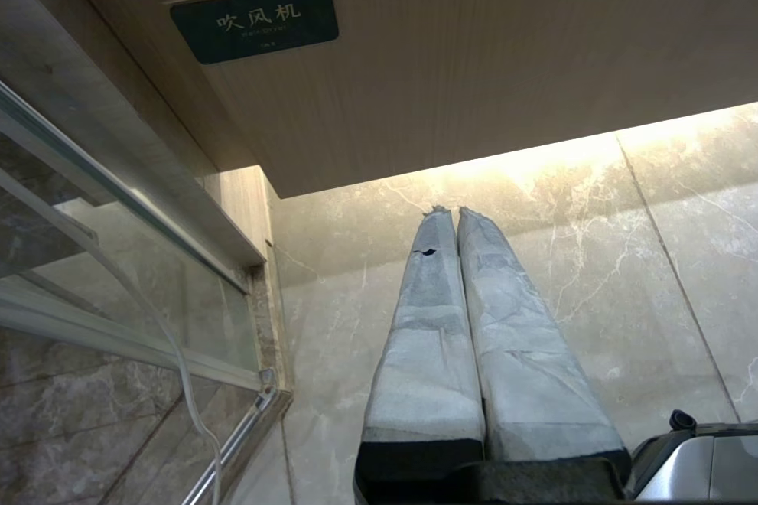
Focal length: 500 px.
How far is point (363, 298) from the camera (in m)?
0.700
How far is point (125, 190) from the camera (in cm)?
38.6
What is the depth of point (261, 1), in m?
0.355
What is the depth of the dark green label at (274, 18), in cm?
36.8
